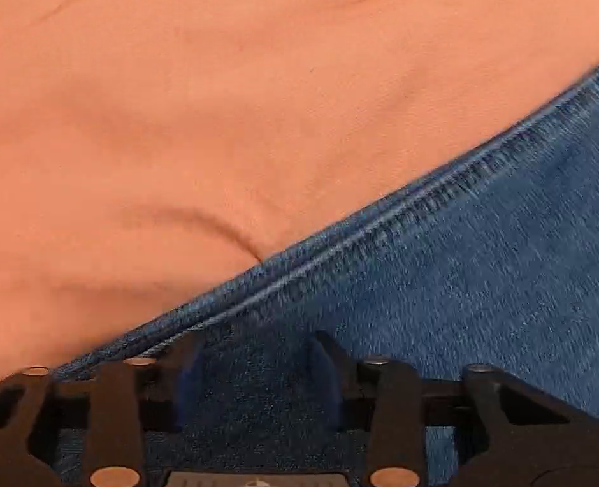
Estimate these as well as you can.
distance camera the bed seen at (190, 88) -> 0.202 metres
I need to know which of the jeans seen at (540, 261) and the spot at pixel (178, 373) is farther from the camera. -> the jeans seen at (540, 261)
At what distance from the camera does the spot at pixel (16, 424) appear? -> 0.066 metres
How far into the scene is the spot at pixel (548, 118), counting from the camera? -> 0.174 metres
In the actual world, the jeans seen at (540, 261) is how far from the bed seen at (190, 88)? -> 0.161 metres
